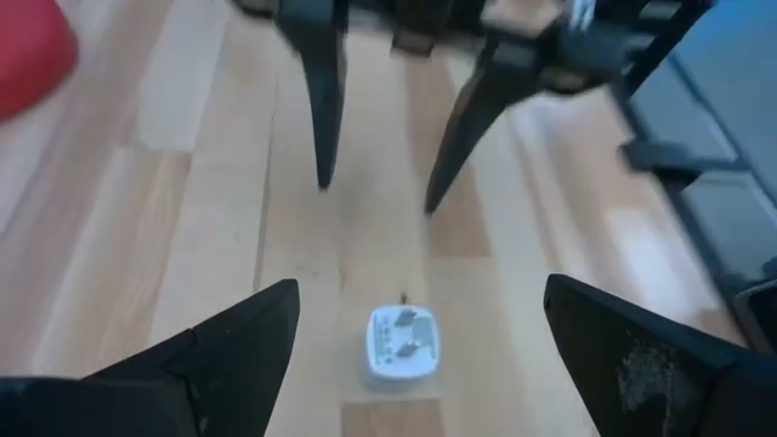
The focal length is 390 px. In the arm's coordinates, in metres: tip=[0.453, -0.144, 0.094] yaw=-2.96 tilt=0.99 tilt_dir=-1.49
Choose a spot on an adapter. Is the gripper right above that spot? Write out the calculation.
Adapter: at (401, 344)
Going straight down, the gripper lands at: (393, 359)
Gap right in the image ≈ 0.003 m
Gap up in the image ≈ 0.006 m
Image right, in the arm's axes = (cos(yaw), sin(yaw)) = (cos(-2.96), sin(-2.96)) = (-0.984, -0.181)
Image up, in the arm's axes = (-sin(yaw), cos(yaw)) = (0.181, -0.984)
Move = gap right · image right + gap up · image up = 0.003 · (-0.984, -0.181) + 0.006 · (0.181, -0.984) = (-0.002, -0.006) m
New position = tip + move = (0.453, -0.144) + (-0.002, -0.006) = (0.451, -0.150) m
Length of the move = √((-0.002)² + (-0.006)²) = 0.006 m
Lined up (within 0.02 m)? 0.006 < 0.02, so yes
